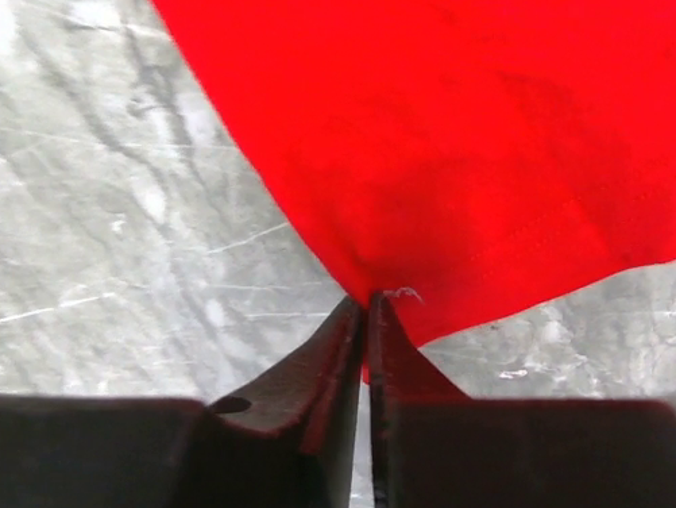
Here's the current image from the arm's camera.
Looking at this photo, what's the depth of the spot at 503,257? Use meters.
I'd estimate 0.143 m.
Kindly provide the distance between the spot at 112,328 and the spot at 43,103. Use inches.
Roughly 2.6 in in a straight line.
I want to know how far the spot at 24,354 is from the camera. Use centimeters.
Maybe 16.8 cm.
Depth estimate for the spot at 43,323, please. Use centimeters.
I'd estimate 16.1 cm.
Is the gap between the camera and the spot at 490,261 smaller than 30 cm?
yes
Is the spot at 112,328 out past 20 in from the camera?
no
